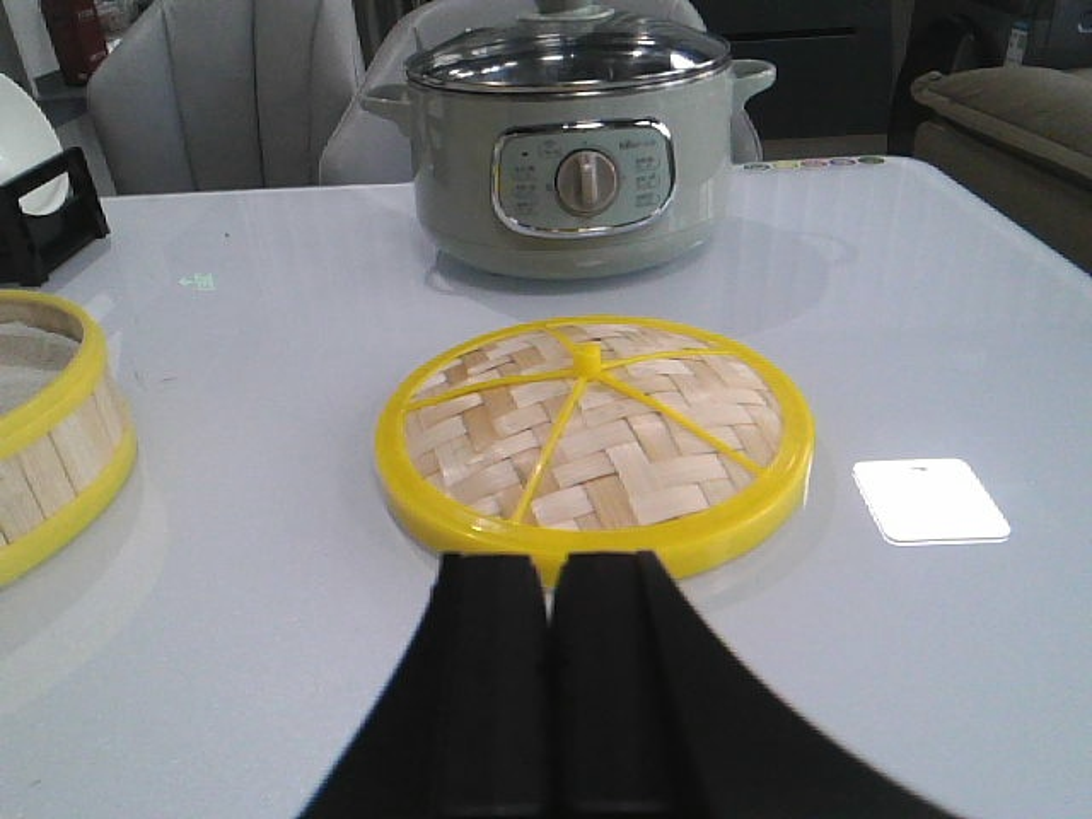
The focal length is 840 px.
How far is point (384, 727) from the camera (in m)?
0.08
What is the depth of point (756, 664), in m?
0.31
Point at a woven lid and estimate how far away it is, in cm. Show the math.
Location: (594, 434)
Opposite edges: (375, 460), (813, 438)
Size in the image = sqrt((813 - 375)^2 + (460 - 438)^2) = 439 px
Real size ≈ 21.0 cm
Depth = focal length * real size / size in the image = 840 * 21.0 / 439 = 40.2 cm
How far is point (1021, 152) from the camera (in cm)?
131.3
